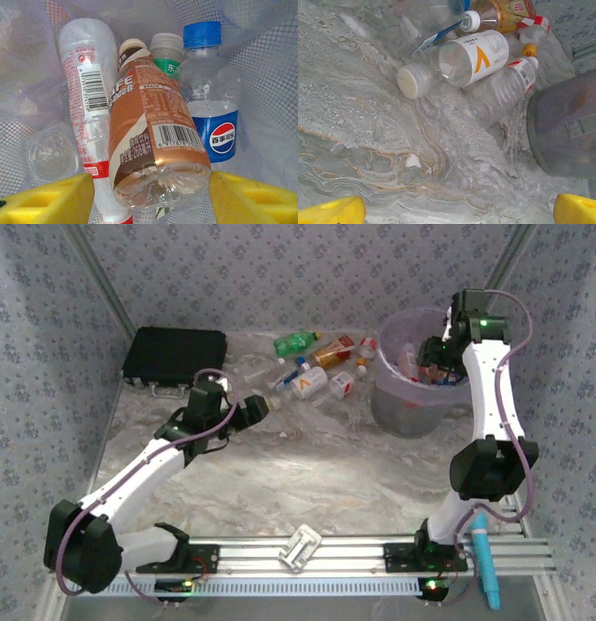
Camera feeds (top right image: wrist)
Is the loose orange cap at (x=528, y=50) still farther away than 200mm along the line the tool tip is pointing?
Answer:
yes
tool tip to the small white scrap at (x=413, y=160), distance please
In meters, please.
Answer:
0.185m
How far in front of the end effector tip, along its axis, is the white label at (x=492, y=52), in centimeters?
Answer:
25.0cm
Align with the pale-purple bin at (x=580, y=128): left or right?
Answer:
right
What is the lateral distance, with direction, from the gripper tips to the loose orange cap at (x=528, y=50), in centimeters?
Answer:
14.8cm right
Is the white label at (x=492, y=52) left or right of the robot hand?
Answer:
right
